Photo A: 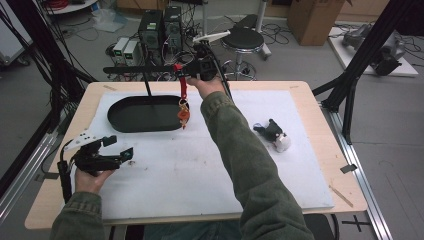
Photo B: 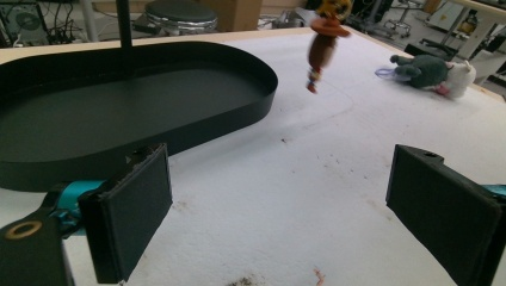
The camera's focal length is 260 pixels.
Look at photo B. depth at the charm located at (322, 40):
9.6 inches
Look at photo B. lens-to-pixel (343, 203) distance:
8.9 inches
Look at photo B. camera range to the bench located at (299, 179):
9.4 inches
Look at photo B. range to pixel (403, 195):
3.3 inches
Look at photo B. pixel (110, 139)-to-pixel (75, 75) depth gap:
2.1 inches
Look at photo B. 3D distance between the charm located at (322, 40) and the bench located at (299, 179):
5.2 inches
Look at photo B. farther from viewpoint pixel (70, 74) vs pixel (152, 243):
Pixel (70, 74)
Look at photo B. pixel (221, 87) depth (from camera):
13.3 inches
